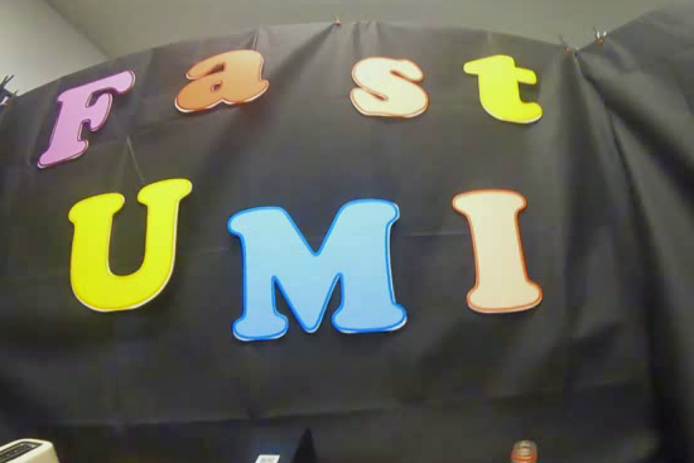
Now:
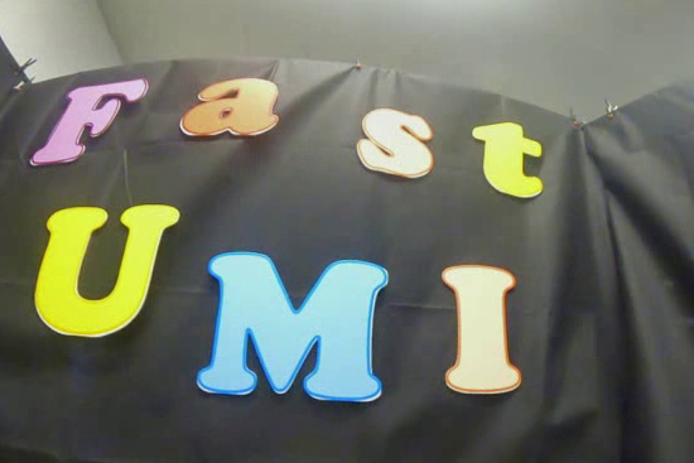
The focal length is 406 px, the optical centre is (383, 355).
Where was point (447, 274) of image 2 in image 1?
[457, 201]
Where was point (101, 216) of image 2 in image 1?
[118, 199]
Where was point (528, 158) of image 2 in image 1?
[523, 86]
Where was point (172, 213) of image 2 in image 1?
[184, 185]
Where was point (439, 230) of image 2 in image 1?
[444, 162]
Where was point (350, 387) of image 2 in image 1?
[376, 318]
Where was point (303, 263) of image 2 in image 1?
[316, 209]
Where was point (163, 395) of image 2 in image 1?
[202, 350]
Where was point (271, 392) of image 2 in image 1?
[303, 332]
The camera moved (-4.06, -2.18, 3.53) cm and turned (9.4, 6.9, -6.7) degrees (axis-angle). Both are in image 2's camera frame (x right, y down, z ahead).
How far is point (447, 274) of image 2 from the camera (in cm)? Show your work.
Same point in image 1: (457, 201)
Lens distortion: too large to triangulate
Estimated depth ≈ 76.6 cm
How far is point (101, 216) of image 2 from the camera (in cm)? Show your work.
Same point in image 1: (118, 199)
Lens distortion: too large to triangulate
Estimated depth ≈ 64.6 cm
